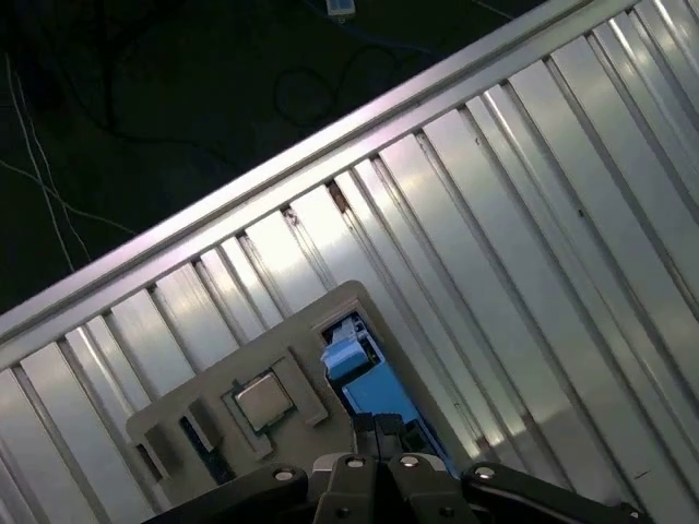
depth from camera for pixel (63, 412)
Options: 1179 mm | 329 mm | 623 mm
329 mm
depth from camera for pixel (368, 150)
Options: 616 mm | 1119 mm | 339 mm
339 mm
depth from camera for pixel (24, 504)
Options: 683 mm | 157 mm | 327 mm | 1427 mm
327 mm
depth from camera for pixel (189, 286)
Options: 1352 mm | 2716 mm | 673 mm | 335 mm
335 mm
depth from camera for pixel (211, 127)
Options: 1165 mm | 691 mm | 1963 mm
1165 mm
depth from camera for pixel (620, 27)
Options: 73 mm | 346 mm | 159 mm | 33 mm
346 mm
